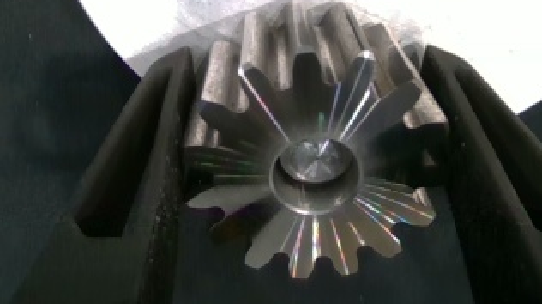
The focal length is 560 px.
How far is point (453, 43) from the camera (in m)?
0.122
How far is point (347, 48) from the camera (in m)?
0.100
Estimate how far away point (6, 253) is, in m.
0.158
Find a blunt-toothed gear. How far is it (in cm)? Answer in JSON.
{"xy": [318, 119], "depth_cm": 9.6}
